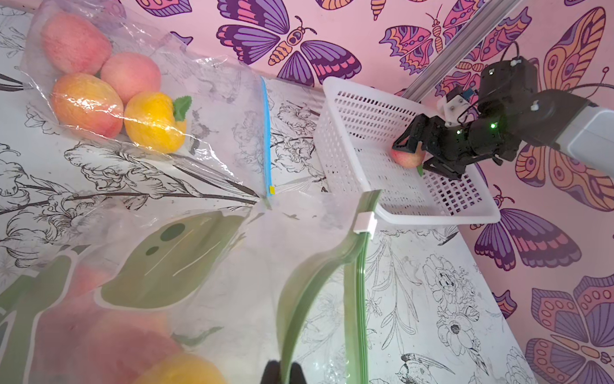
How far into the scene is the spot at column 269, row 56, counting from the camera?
roughly 61.7 cm

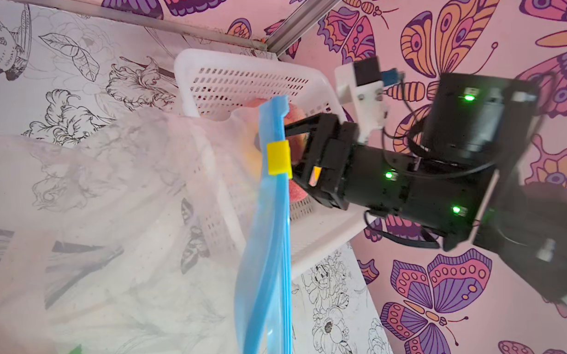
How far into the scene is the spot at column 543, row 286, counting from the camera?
roughly 24.5 cm

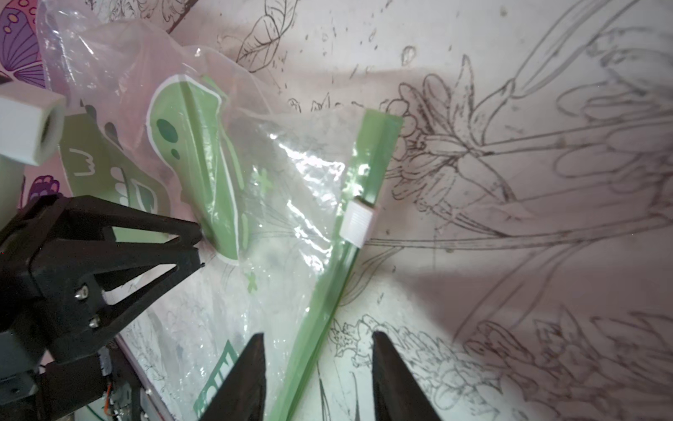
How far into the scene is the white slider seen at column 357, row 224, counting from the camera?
roughly 10.0 cm

